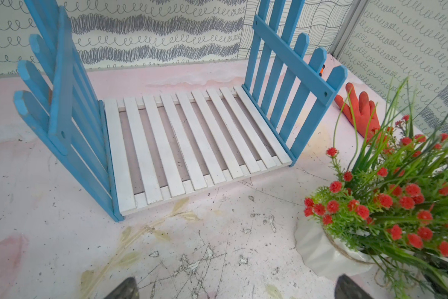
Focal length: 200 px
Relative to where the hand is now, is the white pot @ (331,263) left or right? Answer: right
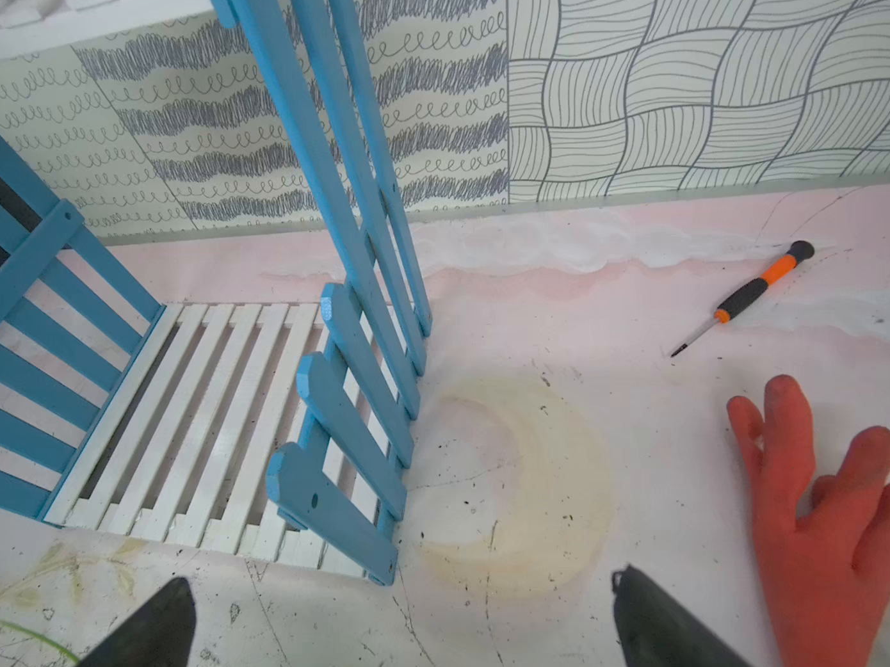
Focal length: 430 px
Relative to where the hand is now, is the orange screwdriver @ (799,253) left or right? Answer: right
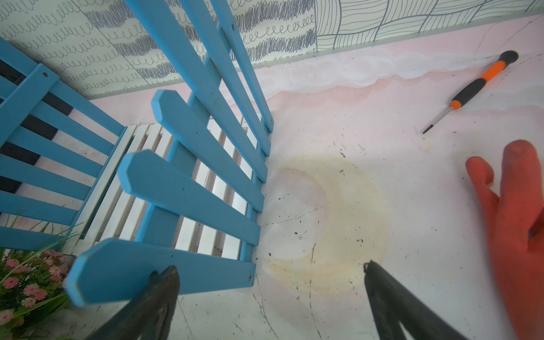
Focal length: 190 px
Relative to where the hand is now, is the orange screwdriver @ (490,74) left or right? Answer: right
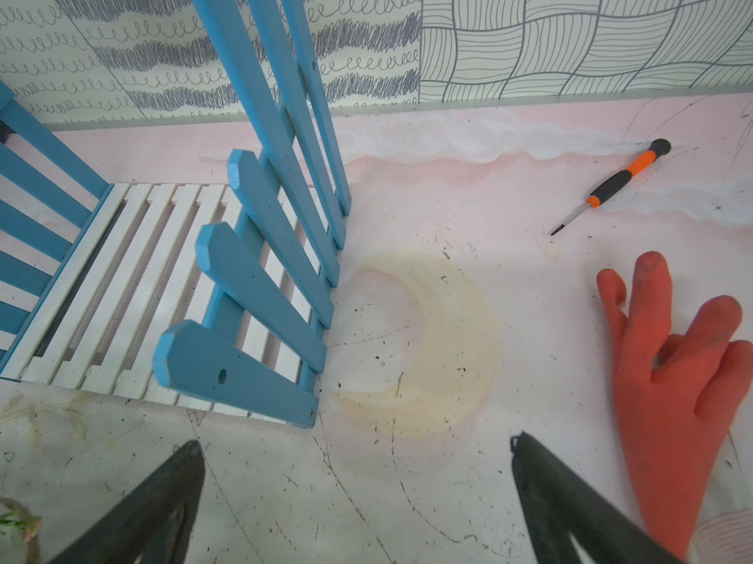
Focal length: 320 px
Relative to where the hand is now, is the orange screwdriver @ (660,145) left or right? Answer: right
